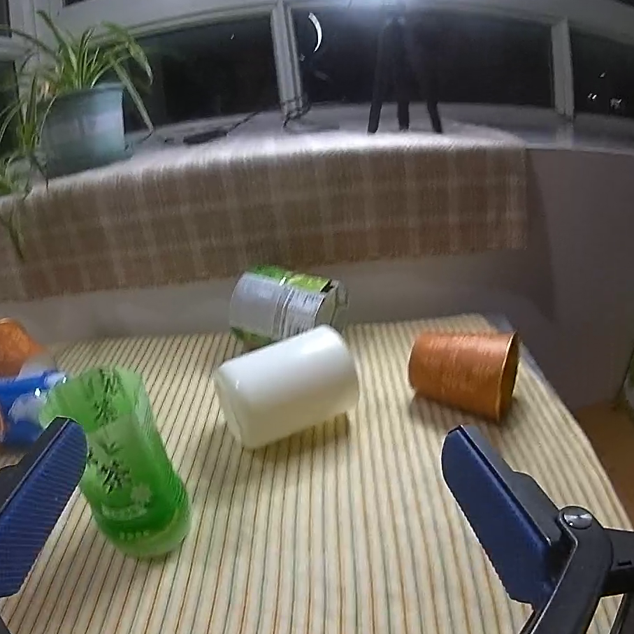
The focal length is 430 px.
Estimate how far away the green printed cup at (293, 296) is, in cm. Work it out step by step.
Real size ~ 11.1 cm
Endpoints: (228, 316), (339, 282)
Size in pixels = sqrt((339 - 228)**2 + (316 - 282)**2) = 116 px
Distance = focal length * real size / size in pixels = 430 * 11.1 / 116 = 41.1 cm
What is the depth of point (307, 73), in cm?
106.8
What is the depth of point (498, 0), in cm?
90.9
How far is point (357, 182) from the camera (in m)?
0.430
